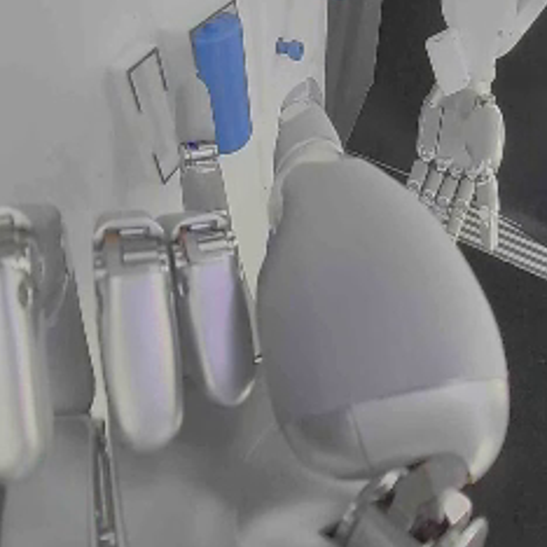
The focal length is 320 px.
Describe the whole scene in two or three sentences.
A close-up view shows the pale grey fingers and large rounded thumb of a robot hand over a light surface. A blue cylindrical object and a much smaller blue piece lie beyond the fingers, near dark outlined markings. Another white robotic hand hangs at the upper right against a dark background.
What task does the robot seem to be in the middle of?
It seems to be handling or placing small parts on a pale work surface, though the exact goal isn't clear.
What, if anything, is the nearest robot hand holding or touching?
One of its fingers reaches up beside a blue cylindrical object and may be touching it, but a firm grip isn't plain to see.
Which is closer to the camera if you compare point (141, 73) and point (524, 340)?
point (141, 73)
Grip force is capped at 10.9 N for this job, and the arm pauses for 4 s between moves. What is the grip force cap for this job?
The grip force is capped at 10.9 N.
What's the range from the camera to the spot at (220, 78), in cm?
14
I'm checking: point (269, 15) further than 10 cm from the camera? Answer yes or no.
yes
